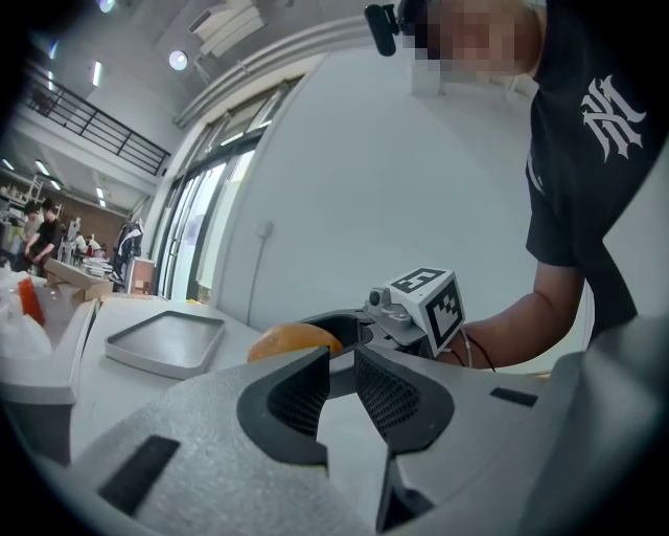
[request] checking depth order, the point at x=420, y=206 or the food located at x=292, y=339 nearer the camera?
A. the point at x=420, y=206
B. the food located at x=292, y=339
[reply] B
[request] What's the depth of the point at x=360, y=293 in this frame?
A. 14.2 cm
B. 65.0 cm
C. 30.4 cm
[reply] B
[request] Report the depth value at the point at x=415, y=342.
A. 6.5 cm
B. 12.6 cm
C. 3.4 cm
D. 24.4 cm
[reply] B
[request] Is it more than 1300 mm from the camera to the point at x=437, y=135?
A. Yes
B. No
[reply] B
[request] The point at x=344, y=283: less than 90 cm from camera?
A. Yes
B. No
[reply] A
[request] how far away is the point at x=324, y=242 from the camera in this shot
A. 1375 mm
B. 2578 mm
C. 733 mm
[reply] C
